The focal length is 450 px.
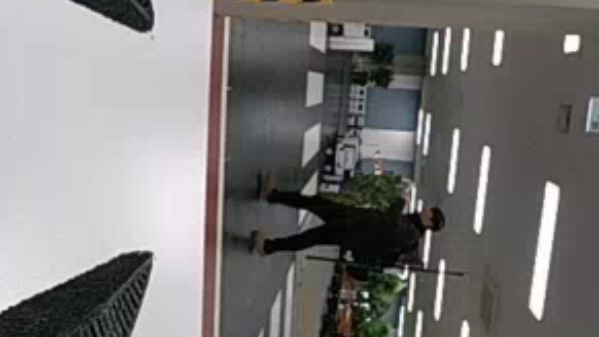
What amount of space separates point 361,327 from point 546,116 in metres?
7.13

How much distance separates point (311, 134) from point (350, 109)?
7.849 ft

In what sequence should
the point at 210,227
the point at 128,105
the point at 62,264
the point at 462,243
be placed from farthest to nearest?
1. the point at 462,243
2. the point at 210,227
3. the point at 128,105
4. the point at 62,264

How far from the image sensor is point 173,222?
1.830ft

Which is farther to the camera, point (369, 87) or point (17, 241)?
point (369, 87)

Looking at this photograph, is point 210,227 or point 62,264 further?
point 210,227

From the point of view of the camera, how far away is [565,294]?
11.576 ft

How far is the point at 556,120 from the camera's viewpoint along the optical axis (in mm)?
3867

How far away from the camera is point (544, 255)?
3.94m

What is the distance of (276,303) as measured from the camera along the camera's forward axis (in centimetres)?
568.1

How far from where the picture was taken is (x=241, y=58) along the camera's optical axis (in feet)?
11.48

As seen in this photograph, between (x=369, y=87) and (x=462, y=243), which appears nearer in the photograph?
(x=462, y=243)

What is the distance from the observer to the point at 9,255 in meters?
0.31

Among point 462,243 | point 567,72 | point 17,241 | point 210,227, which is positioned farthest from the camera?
point 462,243

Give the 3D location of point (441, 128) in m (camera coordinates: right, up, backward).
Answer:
(2.778, 0.786, -8.513)

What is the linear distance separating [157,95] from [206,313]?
3053mm

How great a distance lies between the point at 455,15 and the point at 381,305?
8.82 meters

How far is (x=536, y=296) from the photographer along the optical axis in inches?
159.65

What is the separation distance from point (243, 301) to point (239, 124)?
1.69 m

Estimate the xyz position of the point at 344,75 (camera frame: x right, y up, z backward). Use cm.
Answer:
(95.9, 197.3, -923.3)

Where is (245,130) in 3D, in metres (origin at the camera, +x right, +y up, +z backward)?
(-0.445, 0.326, -3.791)

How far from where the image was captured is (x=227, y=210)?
138.21 inches

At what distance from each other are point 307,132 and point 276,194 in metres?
2.32
